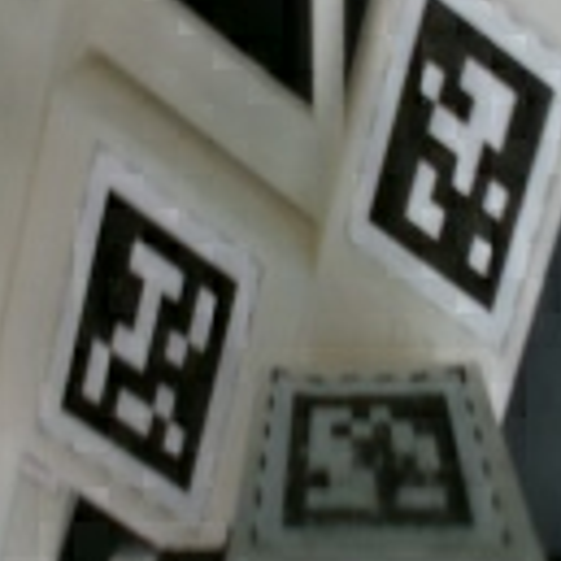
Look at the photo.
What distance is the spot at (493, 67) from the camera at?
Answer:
roughly 9.1 centimetres
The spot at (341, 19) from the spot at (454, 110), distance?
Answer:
roughly 1.8 centimetres
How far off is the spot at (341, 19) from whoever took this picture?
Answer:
roughly 9.9 centimetres
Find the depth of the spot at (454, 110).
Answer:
roughly 9.2 centimetres
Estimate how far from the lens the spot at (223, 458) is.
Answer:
roughly 10.1 centimetres
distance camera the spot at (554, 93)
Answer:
roughly 9.1 centimetres
